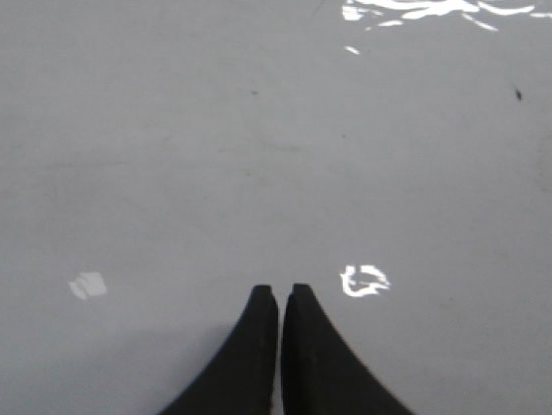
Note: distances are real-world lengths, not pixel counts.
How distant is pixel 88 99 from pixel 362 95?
0.278 feet

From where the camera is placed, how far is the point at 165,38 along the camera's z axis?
0.152m

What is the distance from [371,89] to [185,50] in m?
0.059

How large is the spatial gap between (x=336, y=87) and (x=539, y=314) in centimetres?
8.7

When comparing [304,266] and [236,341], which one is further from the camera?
[304,266]

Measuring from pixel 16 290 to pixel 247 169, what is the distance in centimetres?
7.8

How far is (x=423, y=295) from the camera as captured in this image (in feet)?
0.467

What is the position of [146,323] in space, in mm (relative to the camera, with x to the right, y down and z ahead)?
(-38, 34, 148)

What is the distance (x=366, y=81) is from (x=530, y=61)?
0.157 ft

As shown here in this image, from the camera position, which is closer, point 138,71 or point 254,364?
point 254,364

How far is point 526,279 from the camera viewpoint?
0.460 ft

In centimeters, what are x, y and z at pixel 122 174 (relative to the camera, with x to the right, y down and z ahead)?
(-4.7, -1.0, 15.2)

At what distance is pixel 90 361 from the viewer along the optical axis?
14.7cm

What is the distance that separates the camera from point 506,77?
14.3 centimetres

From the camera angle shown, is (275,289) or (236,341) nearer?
(236,341)

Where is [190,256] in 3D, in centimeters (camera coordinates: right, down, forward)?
(-2.6, 1.5, 14.9)

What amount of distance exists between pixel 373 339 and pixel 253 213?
5.0 centimetres

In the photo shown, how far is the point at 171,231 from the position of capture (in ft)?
0.492

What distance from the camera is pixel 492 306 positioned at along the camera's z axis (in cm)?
14.1

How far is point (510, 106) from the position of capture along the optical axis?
14.3cm

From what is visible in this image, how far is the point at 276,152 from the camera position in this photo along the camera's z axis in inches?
5.83
